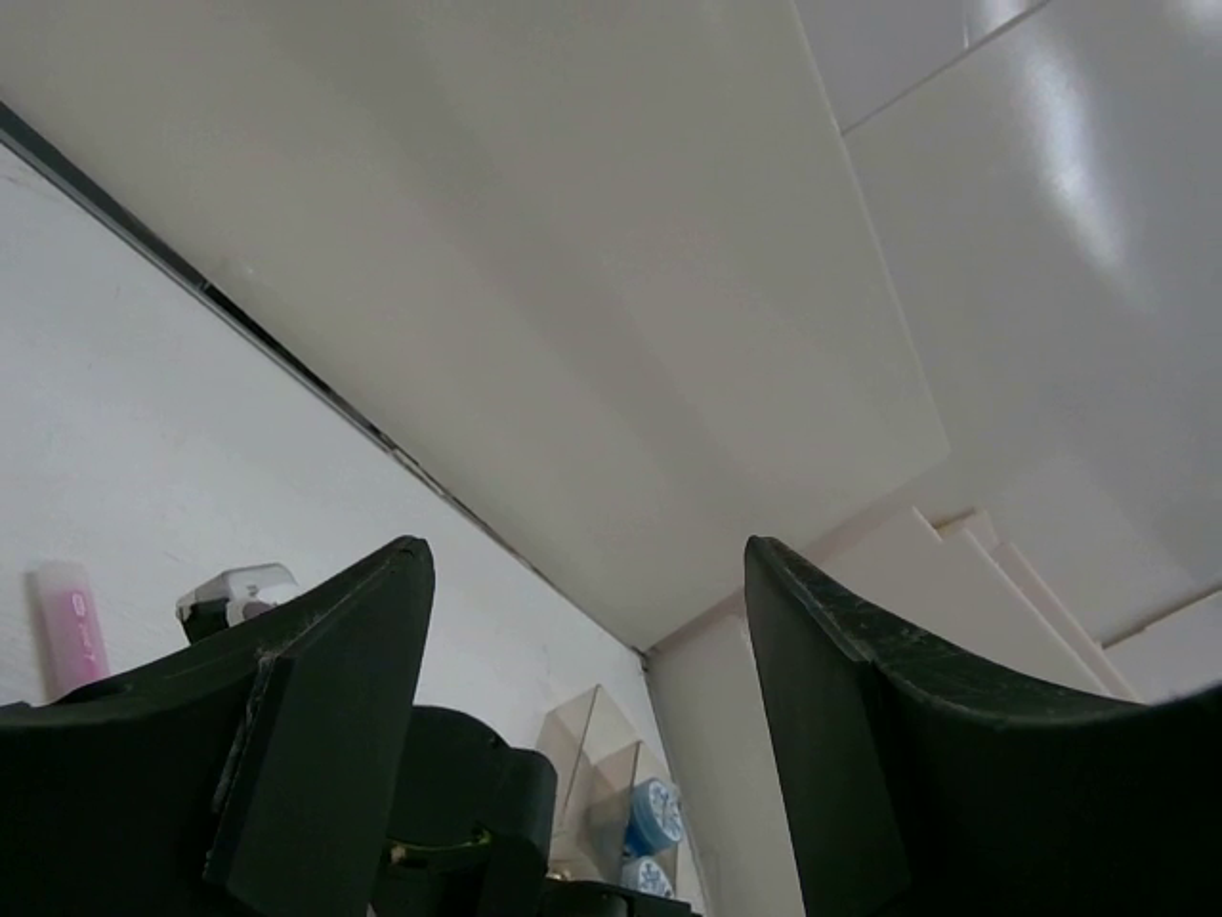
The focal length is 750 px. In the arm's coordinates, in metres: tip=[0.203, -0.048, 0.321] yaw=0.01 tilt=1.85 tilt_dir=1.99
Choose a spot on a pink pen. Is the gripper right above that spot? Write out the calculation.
Pink pen: pixel (65, 597)
Where the gripper would land: left of the image
Offset right in the image ~ -0.050 m (measured parallel to the ground, though from here the point appears right of the landing spot)
Offset up in the image ~ 0.200 m
Image right, in the arm's axes = (cos(yaw), sin(yaw)) = (cos(0.01), sin(0.01)) = (1.000, 0.010)
Image up, in the arm's axes = (-sin(yaw), cos(yaw)) = (-0.010, 1.000)
Move = offset right * image right + offset up * image up = -0.050 * (1.000, 0.010) + 0.200 * (-0.010, 1.000) = (-0.052, 0.200) m
Goal = tip + move = (0.203, -0.048) + (-0.052, 0.200) = (0.151, 0.152) m
Length of the move = sqrt((-0.052)**2 + 0.200**2) = 0.207 m
Lined up (within 0.02 m)? 0.207 >= 0.02, so no
